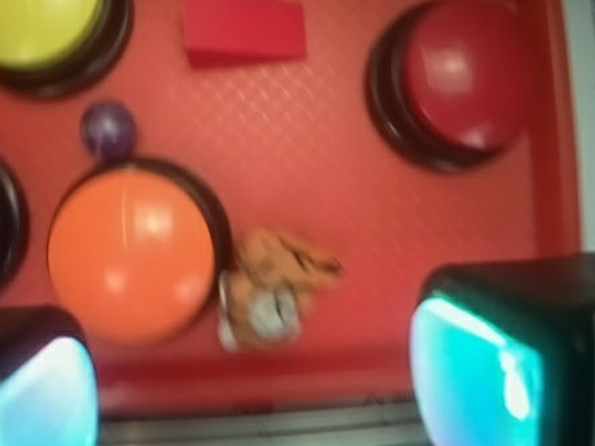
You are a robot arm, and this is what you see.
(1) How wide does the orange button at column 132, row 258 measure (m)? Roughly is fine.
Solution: 0.07 meters
